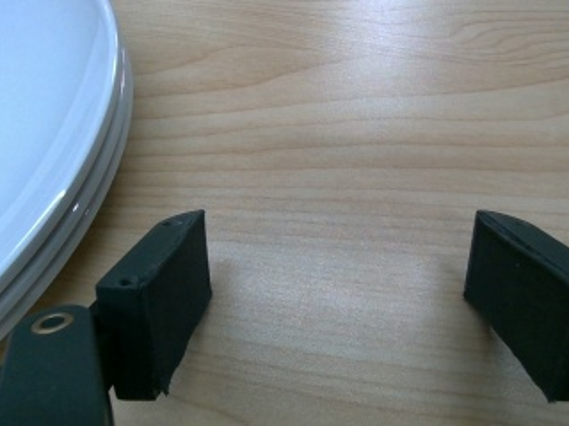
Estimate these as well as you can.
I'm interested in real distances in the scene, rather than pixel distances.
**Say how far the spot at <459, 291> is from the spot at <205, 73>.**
Around 4.7 inches.

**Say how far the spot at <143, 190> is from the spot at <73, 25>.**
Around 2.7 inches.

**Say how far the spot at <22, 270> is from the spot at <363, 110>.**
Around 4.4 inches.

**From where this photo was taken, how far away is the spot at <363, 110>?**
Around 5.4 inches.

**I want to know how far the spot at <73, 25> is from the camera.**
Around 5.6 inches.

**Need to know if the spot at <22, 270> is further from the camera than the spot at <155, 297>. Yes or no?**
Yes.

